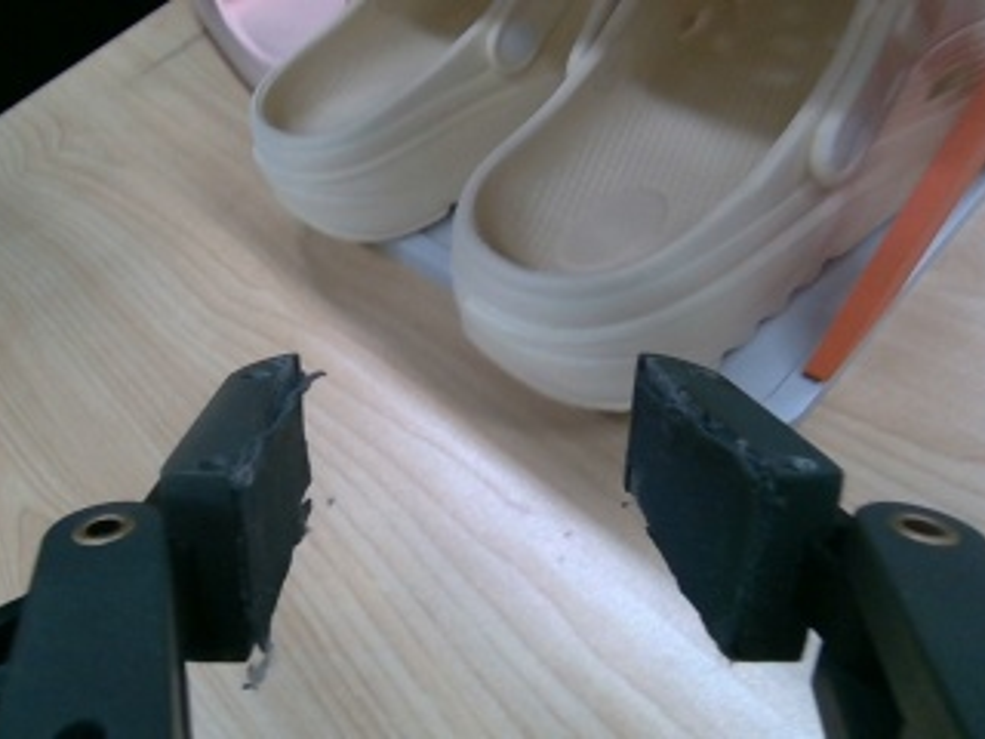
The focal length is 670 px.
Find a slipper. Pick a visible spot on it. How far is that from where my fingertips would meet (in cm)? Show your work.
Where the fingertips would meet: pixel (467, 408), depth ~ 11.2 cm
Slipper: pixel (731, 143), depth ~ 21.5 cm
Ahead = object depth - fingertip depth = 21.5 - 11.2 = 10.3 cm
Right of the fingertips ~ 9.4 cm
Down from the fingertips ~ -8.0 cm
Straight-line distance = sqrt(ahead**2 + right**2 + down**2) = sqrt(10.3**2 + 9.4**2 + (-8.0)**2) = 16.1 cm
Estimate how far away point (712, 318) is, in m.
0.179
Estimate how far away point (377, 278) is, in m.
0.280
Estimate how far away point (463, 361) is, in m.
0.245
